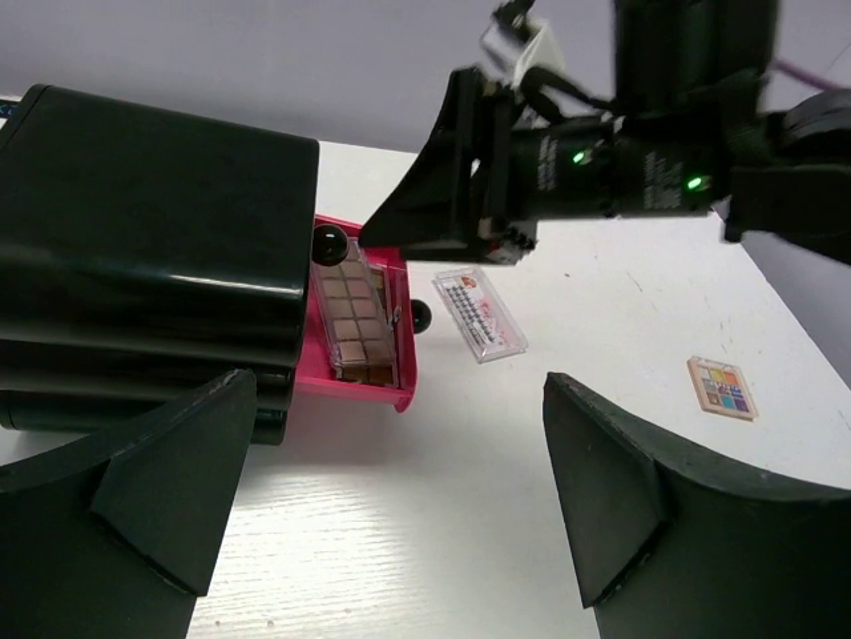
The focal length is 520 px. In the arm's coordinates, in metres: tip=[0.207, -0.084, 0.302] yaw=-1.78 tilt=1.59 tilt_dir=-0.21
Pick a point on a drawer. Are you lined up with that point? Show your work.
Drawer: pixel (408, 377)
Where the gripper would land if lowered straight down: (277, 606)
Error right in the picture: about 0.063 m
Error up in the picture: about 0.142 m
Picture right, in the arm's axes = (cos(yaw), sin(yaw)) = (cos(-1.78), sin(-1.78)) = (-0.208, -0.978)
Picture up, in the arm's axes = (-sin(yaw), cos(yaw)) = (0.978, -0.208)
Move = error right * picture right + error up * picture up = 0.063 * (-0.208, -0.978) + 0.142 * (0.978, -0.208) = (0.126, -0.091) m
Target = tip + move = (0.207, -0.084) + (0.126, -0.091) = (0.333, -0.175) m
Length of the move = sqrt(0.126^2 + (-0.091)^2) = 0.155 m
Lined up (within 0.02 m)? 0.155 >= 0.02, so no
